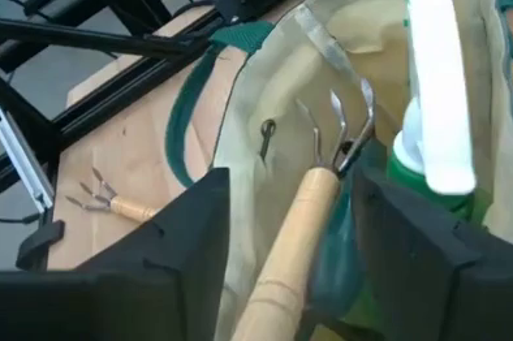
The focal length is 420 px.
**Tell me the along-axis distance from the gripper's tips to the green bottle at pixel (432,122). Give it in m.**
About 0.028m.

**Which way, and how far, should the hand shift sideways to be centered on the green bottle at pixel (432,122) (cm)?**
4.6cm to the right.

